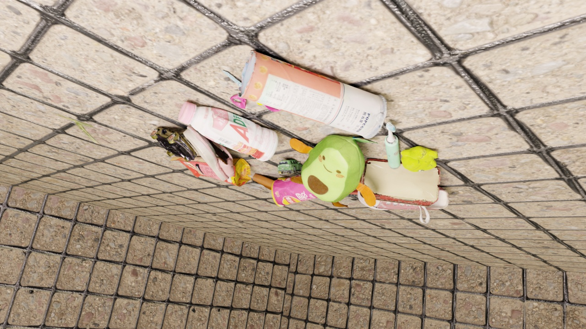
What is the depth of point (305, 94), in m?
0.588
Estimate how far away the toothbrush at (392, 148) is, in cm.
82.8
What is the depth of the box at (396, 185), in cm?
95.0
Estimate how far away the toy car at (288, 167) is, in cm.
105.2
